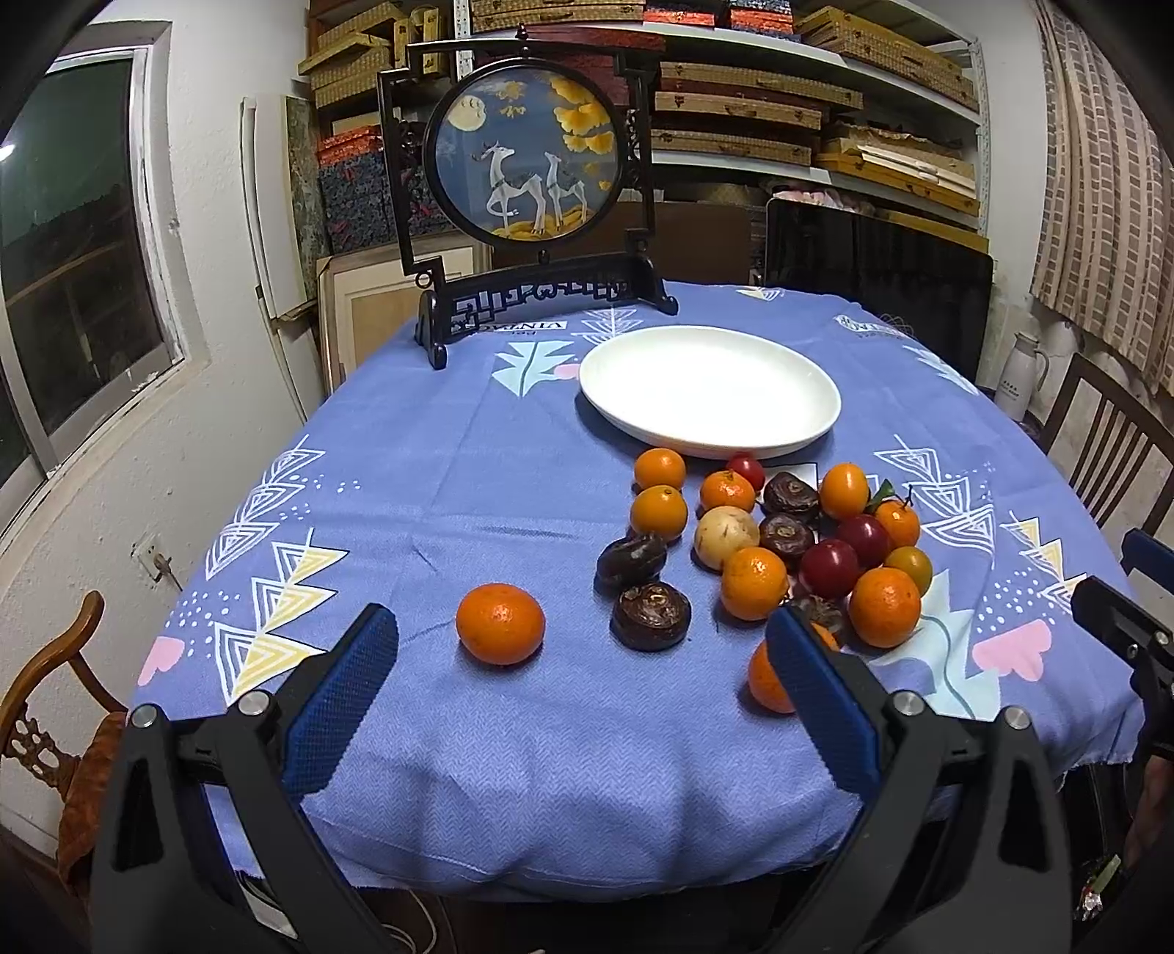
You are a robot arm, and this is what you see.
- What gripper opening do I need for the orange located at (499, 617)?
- 4.4 cm.
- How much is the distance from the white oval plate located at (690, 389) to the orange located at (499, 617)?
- 33.0 cm.
